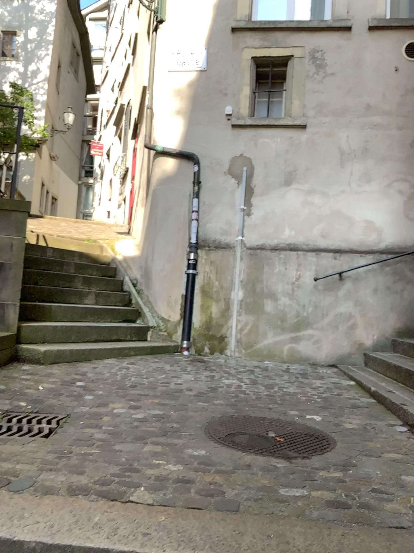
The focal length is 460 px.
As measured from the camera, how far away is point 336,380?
13.3ft

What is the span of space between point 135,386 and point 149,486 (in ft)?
5.66

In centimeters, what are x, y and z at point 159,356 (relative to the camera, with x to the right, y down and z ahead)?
(-51, 86, 487)

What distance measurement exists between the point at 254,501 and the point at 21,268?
3368mm

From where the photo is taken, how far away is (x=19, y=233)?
4.19 meters

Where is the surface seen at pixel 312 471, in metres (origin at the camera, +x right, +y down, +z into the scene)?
(0.46, 0.86, 2.02)

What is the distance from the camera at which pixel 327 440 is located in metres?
2.43

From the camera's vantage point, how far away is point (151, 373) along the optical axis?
399 centimetres

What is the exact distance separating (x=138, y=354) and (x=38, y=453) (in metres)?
2.81

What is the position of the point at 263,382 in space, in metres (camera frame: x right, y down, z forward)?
(0.46, 0.90, 3.85)

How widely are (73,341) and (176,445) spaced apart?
2.46 meters

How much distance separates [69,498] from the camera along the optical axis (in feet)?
5.35

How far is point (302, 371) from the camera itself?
4418 mm

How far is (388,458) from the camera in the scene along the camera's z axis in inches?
88.0

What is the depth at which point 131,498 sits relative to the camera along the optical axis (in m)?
1.65

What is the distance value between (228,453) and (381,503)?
2.30 ft

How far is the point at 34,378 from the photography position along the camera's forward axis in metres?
3.50
